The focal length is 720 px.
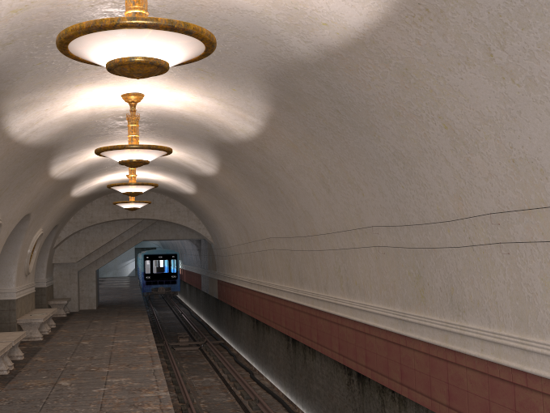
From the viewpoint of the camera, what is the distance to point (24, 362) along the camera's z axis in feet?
42.6

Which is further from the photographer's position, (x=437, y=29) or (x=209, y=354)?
(x=209, y=354)

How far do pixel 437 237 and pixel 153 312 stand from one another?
28.5 meters

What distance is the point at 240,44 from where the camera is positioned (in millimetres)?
6688

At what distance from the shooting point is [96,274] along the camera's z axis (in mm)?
26053

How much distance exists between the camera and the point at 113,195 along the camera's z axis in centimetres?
2320

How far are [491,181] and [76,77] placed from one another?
468 centimetres

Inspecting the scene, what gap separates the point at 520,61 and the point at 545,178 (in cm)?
89

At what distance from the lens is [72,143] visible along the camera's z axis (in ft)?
38.6

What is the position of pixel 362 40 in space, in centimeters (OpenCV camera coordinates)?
(66, -124, 545)

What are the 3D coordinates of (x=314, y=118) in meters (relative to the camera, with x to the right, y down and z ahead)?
(0.42, -0.94, 7.70)

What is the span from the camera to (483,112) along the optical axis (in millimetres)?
5008

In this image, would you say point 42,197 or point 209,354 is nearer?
point 42,197

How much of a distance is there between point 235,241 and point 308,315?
23.2 ft

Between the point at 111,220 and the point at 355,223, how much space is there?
51.6 feet

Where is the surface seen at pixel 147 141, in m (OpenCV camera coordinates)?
(-2.35, -1.20, 13.12)

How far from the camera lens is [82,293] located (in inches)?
991

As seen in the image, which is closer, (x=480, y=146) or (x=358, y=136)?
(x=480, y=146)

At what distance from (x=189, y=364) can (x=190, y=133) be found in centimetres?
982

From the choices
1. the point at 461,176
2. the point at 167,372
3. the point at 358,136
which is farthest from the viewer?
the point at 167,372

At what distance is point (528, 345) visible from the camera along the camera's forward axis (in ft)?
18.0

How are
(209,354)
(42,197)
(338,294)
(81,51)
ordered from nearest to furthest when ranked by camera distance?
1. (81,51)
2. (338,294)
3. (42,197)
4. (209,354)

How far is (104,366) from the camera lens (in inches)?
486
